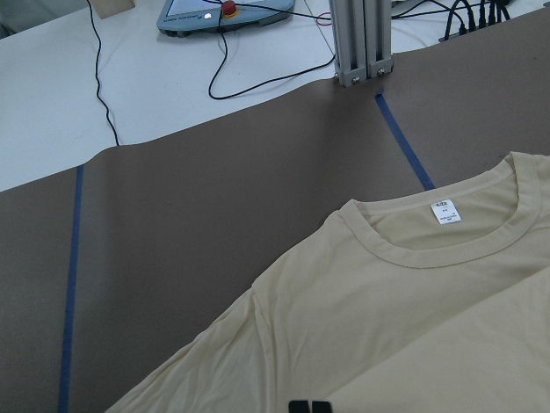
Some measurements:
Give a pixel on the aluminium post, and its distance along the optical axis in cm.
(363, 39), 46.2 centimeters
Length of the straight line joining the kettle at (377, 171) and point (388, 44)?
I can't answer that: there isn't a kettle in the photo.
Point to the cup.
No cup in view, so I can't say.
